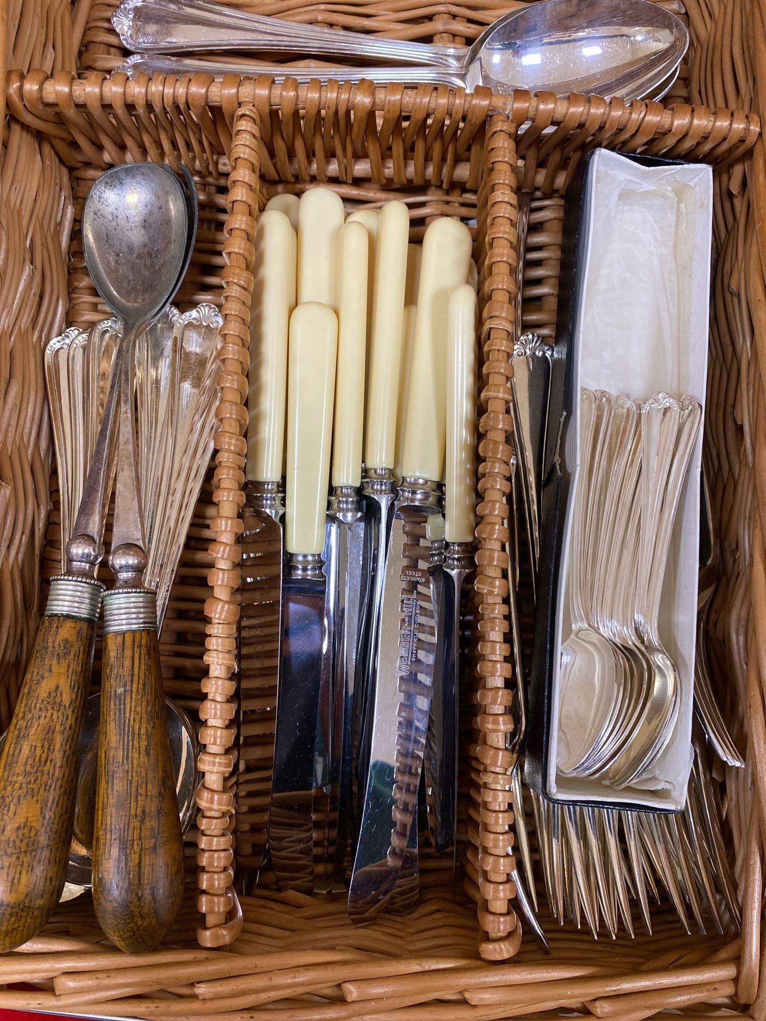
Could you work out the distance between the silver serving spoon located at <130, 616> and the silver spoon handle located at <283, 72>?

Between the silver serving spoon located at <130, 616> and the silver spoon handle located at <283, 72>, the distance is 23.2 centimetres.

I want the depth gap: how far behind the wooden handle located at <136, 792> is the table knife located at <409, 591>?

Relative to the wooden handle located at <136, 792>, the table knife located at <409, 591> is further back by 5.6 centimetres.

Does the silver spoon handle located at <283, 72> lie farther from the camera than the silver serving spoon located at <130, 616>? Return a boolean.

true

